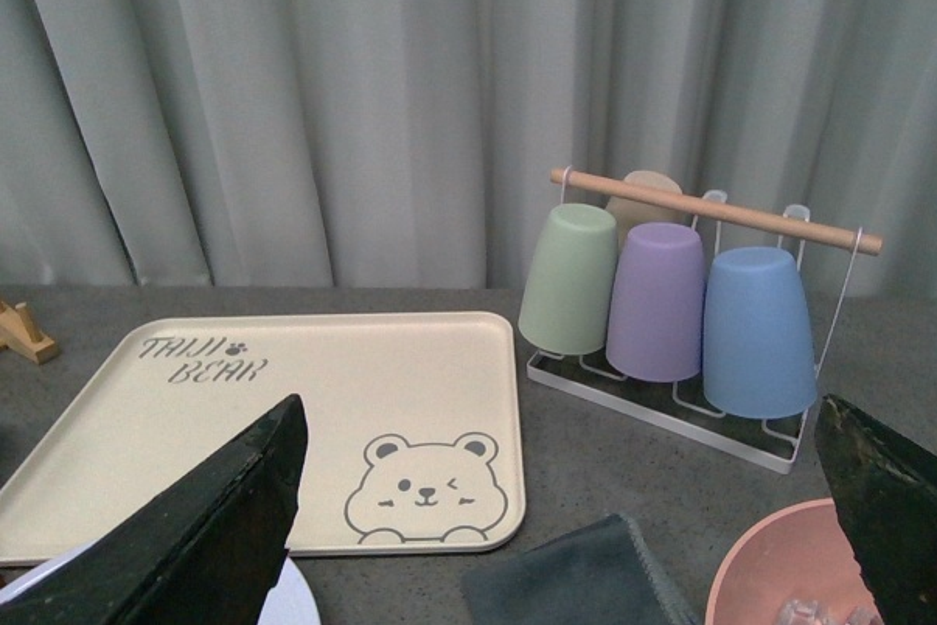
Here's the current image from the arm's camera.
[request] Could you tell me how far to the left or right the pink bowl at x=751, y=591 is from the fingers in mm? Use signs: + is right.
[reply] 121
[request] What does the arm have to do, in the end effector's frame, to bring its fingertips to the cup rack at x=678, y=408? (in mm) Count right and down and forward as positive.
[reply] [139, 283, 309]
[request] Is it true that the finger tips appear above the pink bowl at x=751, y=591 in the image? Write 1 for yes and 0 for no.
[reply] 1
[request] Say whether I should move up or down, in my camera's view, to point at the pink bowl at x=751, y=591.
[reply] down
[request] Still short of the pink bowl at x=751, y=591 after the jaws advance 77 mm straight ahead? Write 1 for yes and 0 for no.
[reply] 1
